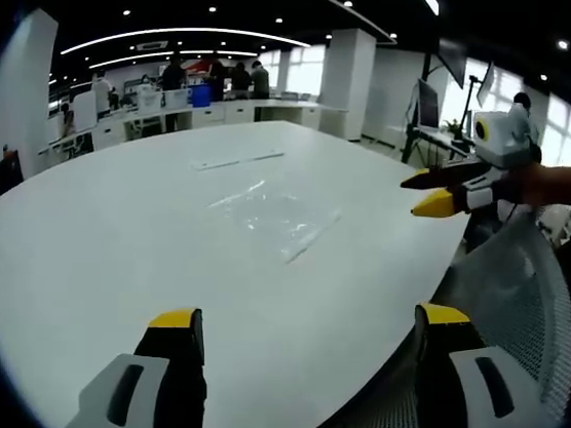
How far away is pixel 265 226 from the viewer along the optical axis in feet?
1.237

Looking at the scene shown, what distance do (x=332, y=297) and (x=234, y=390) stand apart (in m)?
0.164

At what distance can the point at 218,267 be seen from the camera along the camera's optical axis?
0.286 metres

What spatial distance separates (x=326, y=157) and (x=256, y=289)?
594mm

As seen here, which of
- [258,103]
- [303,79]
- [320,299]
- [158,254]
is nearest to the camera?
[320,299]

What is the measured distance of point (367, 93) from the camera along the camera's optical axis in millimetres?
4002

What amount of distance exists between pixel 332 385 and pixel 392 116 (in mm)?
5170

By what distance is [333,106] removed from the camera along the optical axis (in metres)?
4.188

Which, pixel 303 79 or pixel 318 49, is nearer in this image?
pixel 318 49

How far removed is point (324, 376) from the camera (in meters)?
0.169

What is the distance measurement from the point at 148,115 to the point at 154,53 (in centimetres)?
405.1

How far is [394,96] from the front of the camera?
3.912 meters

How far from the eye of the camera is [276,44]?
5207 mm

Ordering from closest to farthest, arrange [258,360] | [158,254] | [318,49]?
[258,360]
[158,254]
[318,49]

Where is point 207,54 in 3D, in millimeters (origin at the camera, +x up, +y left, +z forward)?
(4604, 2399, 4826)

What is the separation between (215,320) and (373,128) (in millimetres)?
5310

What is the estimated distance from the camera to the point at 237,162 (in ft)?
2.077

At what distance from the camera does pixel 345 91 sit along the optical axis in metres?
3.831

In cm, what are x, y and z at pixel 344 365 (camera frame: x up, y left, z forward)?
(-15.6, -5.6, 17.7)

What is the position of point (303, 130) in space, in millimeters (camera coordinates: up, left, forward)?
(462, -94, 1148)

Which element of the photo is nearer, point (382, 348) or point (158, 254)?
point (382, 348)

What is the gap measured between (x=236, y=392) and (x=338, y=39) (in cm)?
522.9

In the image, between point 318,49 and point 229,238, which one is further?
point 318,49
